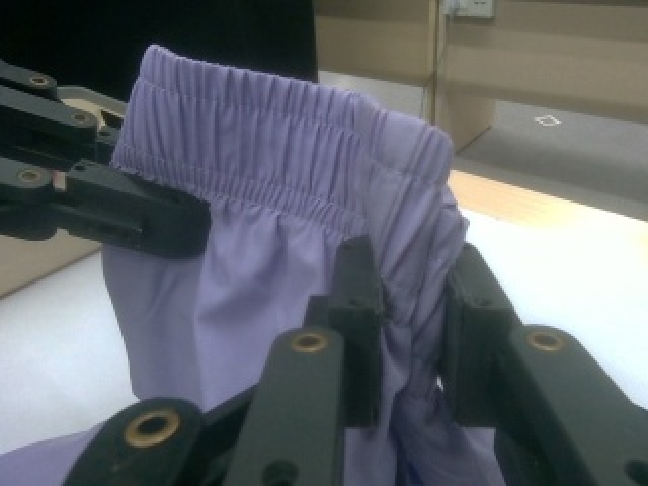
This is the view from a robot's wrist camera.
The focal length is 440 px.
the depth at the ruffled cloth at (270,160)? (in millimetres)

~113 millimeters

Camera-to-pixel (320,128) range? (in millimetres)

~105 millimeters

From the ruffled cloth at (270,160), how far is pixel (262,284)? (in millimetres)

~31 millimeters

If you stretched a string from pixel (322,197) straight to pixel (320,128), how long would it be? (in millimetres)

~16 millimeters

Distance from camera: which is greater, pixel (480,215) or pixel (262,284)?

pixel (480,215)

